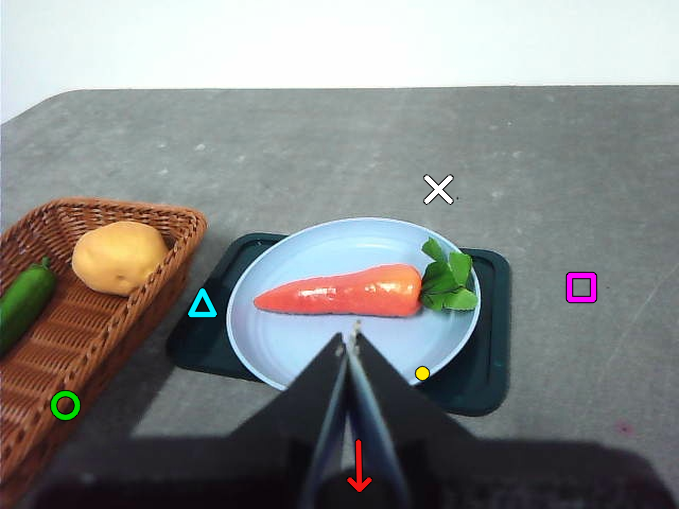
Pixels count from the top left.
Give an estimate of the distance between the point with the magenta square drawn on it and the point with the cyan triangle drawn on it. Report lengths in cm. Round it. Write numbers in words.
Thirty-three centimetres
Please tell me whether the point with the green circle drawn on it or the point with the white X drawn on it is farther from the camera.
The point with the white X drawn on it
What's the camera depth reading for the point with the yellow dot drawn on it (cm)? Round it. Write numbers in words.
Thirty-two centimetres
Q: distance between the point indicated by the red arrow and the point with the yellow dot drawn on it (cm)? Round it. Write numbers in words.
Twenty-five centimetres
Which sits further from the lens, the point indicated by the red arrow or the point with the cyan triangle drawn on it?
The point with the cyan triangle drawn on it
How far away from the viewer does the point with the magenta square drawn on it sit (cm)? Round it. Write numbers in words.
Thirty-nine centimetres
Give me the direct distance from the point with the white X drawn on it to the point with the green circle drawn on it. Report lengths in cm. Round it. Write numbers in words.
Thirty-nine centimetres
